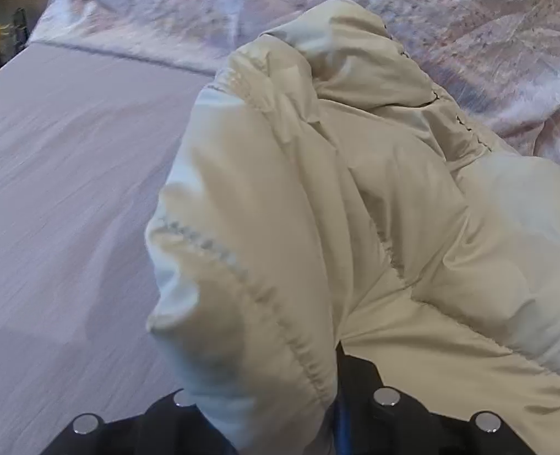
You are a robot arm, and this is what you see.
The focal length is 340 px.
Input: Between the jacket at (399, 244) and the lilac sheet at (14, 233), what's the distance? [centimeters] Format: JSON
Output: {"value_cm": 17.4}
Input: Between pixel (347, 309) and pixel (463, 395), what's the distance? [centimeters] Format: JSON
Output: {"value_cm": 6.9}
Input: Between pixel (88, 4) and pixel (442, 255), what's the distance? [centimeters] Format: JSON
Output: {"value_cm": 36.4}
Input: Between pixel (365, 448) and pixel (409, 189), what's the distance? [centimeters] Format: JSON
Output: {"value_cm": 11.4}
Input: camera to the lilac sheet at (14, 233) distance pls
[centimeters] Format: JSON
Output: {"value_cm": 11.9}
